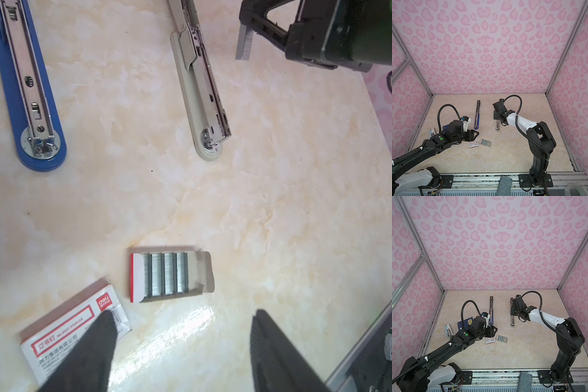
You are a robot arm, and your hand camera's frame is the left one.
For alignment with the white box near column 68, row 333, how should the TCP move across and up or down in its own frame, in centimetres? -> 8.2 centimeters left and 8.6 centimeters down
For alignment with the short grey staple strip near column 243, row 42, how should the TCP move across and up or down in its own frame, in centimetres? -> 6.3 centimeters right and 9.5 centimeters up
Is the white box near column 68, row 333 beyond where the jaws end up after a 11 centimeters advance along their pointing direction? Return a boolean. -> false
What's the distance to the short grey staple strip near column 243, row 42 from the camera position, in centimetres? -> approximately 23.6 centimeters
